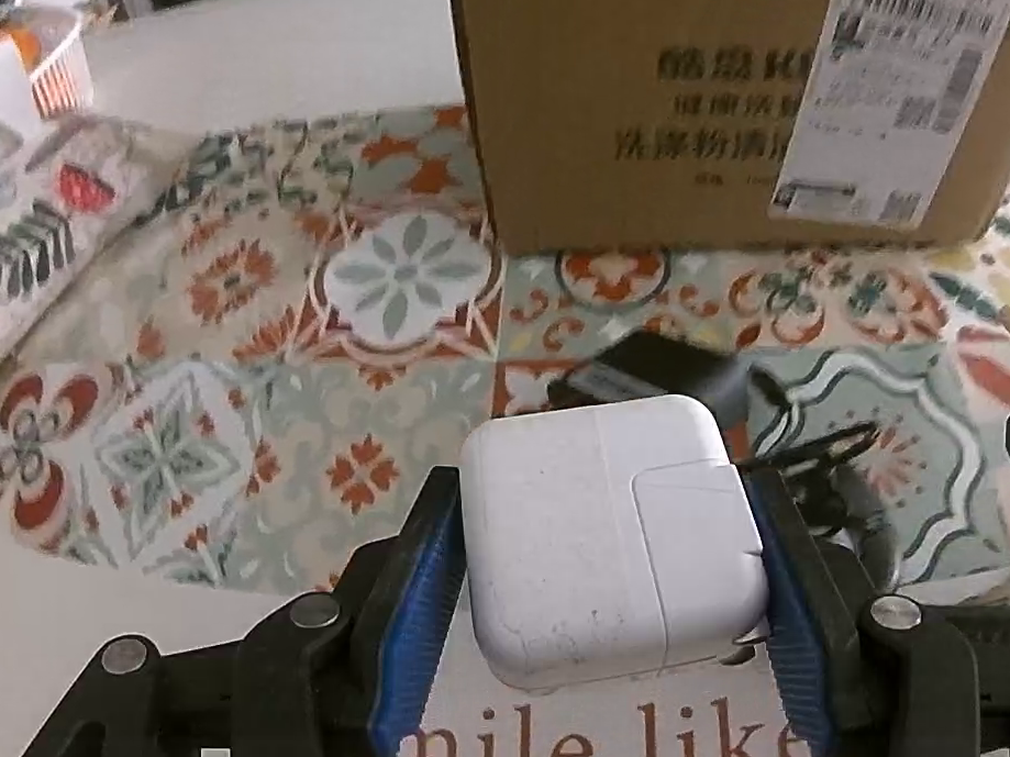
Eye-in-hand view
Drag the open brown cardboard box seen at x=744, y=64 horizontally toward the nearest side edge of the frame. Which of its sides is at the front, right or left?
Right
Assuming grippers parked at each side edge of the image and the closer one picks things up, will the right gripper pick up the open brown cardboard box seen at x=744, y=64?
Yes
